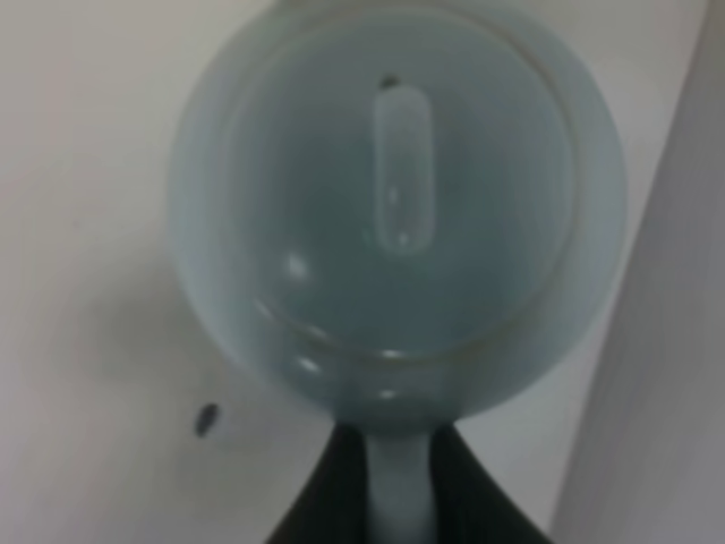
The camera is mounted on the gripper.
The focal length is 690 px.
(1) Camera distance of the surface at (684,219)? Round it.
Solution: roughly 31 cm
(2) Please compare the surface at (8,161) and the surface at (213,473) and say which is nearer to the camera.
Solution: the surface at (8,161)
(3) So how far away from us is the surface at (305,477) in this picture? Round it.
Solution: roughly 26 cm
(4) How much distance separates the camera from the surface at (206,523)? Round it.
Solution: roughly 25 cm
(5) What's the camera's distance to the surface at (100,322)? Round it.
Solution: roughly 19 cm
(6) How far is it from the surface at (213,473) over to the surface at (8,161)? Round it.
Solution: roughly 13 cm
(7) How far is the surface at (164,167) from where the picture was taken? Round it.
Solution: roughly 18 cm
